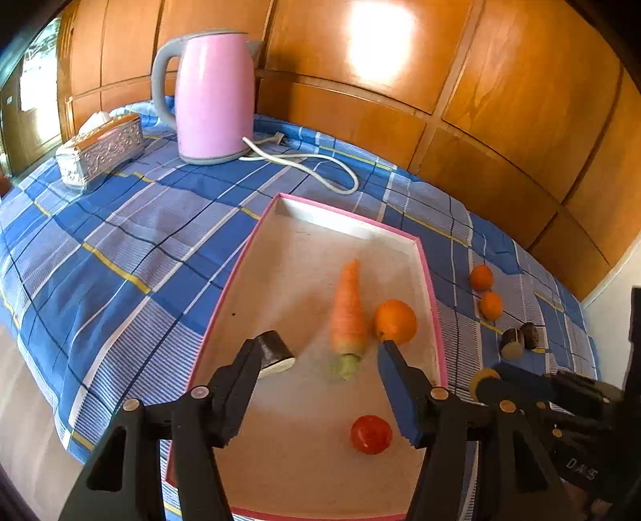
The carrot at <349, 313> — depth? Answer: 20.4 centimeters
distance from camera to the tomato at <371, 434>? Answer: 14.2 centimeters
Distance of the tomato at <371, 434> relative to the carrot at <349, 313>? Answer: 10.0 centimeters
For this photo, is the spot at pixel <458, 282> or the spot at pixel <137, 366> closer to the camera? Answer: the spot at pixel <137, 366>
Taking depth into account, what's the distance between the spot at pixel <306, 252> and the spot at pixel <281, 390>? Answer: 15.0 centimeters
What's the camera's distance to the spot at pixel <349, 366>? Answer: 18.9 centimeters
